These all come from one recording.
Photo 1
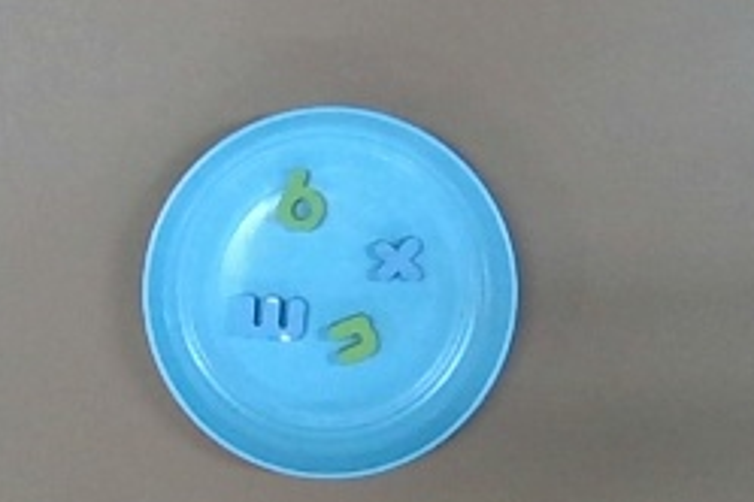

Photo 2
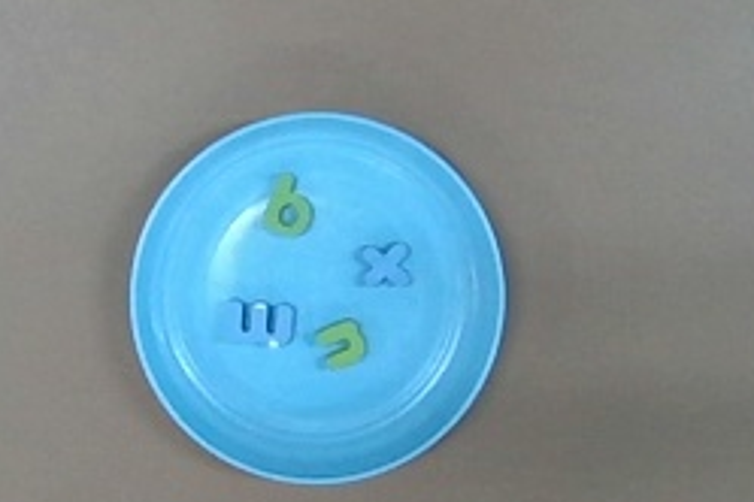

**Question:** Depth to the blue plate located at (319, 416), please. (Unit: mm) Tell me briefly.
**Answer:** About 645 millimetres.

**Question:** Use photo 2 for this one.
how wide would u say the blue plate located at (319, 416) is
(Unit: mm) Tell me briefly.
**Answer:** roughly 199 millimetres

